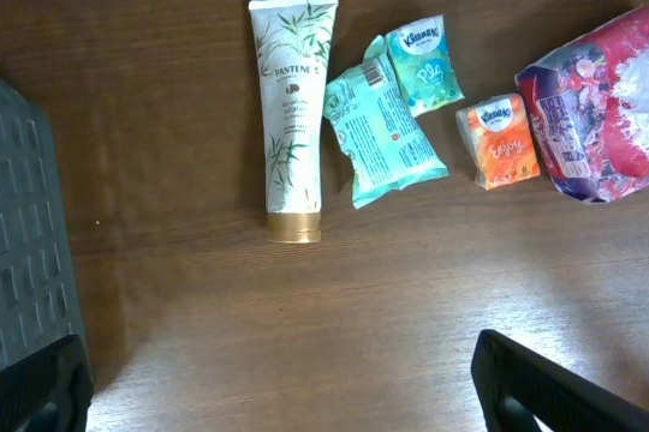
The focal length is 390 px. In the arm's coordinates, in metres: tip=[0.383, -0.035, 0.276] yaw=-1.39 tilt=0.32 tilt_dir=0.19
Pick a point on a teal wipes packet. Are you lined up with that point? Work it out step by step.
Teal wipes packet: pixel (385, 144)
Going straight down, the gripper lands at: (283, 219)
Gap right in the picture ≈ 0.085 m
Gap up in the picture ≈ 0.063 m
Picture right, in the arm's axes = (cos(yaw), sin(yaw)) = (cos(-1.39), sin(-1.39)) = (0.180, -0.984)
Picture up, in the arm's axes = (-sin(yaw), cos(yaw)) = (0.984, 0.180)
Move = gap right × picture right + gap up × picture up = 0.085 × (0.180, -0.984) + 0.063 × (0.984, 0.180) = (0.077, -0.072) m
Goal = tip + move = (0.383, -0.035) + (0.077, -0.072) = (0.460, -0.107) m
Distance to move = √(0.077² + (-0.072)²) = 0.105 m
Lined up (within 0.02 m)? 0.105 ≥ 0.02, so no
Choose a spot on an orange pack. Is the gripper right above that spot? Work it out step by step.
Orange pack: pixel (492, 121)
Going straight down, the gripper lands at: (283, 219)
Gap right in the picture ≈ 0.180 m
Gap up in the picture ≈ 0.084 m
Picture right, in the arm's axes = (cos(yaw), sin(yaw)) = (cos(-1.39), sin(-1.39)) = (0.180, -0.984)
Picture up, in the arm's axes = (-sin(yaw), cos(yaw)) = (0.984, 0.180)
Move = gap right × picture right + gap up × picture up = 0.180 × (0.180, -0.984) + 0.084 × (0.984, 0.180) = (0.115, -0.162) m
Goal = tip + move = (0.383, -0.035) + (0.115, -0.162) = (0.498, -0.197) m
Distance to move = √(0.115² + (-0.162)²) = 0.199 m
Lined up (within 0.02 m)? 0.199 ≥ 0.02, so no
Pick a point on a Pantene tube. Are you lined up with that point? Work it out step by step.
Pantene tube: pixel (291, 22)
Going straight down, the gripper lands at: (283, 219)
Gap right in the picture ≈ 0.006 m
Gap up in the picture ≈ 0.166 m
Picture right, in the arm's axes = (cos(yaw), sin(yaw)) = (cos(-1.39), sin(-1.39)) = (0.180, -0.984)
Picture up, in the arm's axes = (-sin(yaw), cos(yaw)) = (0.984, 0.180)
Move = gap right × picture right + gap up × picture up = 0.006 × (0.180, -0.984) + 0.166 × (0.984, 0.180) = (0.164, 0.024) m
Goal = tip + move = (0.383, -0.035) + (0.164, 0.024) = (0.547, -0.011) m
Distance to move = √(0.164² + 0.024²) = 0.166 m
Lined up (within 0.02 m)? 0.166 ≥ 0.02, so no
